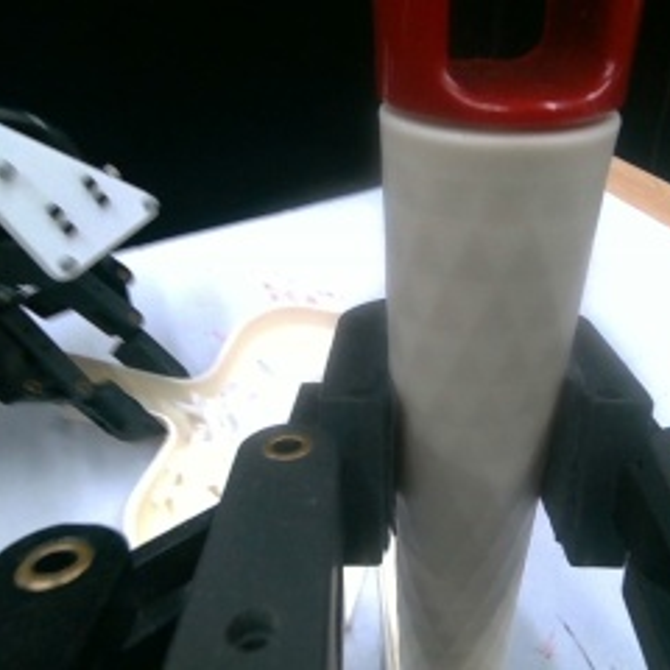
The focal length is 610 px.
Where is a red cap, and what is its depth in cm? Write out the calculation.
Pixel: (556, 87)
Opposite edges: (378, 64), (629, 64)
Span in the image = 629 - 378 = 251 px
Real span ≈ 2.5 cm
Depth = focal length · real span / span in the image = 610 · 2.5 / 251 = 6.1 cm
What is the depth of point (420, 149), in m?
0.06
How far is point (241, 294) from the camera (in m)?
0.41
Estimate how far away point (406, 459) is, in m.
0.09
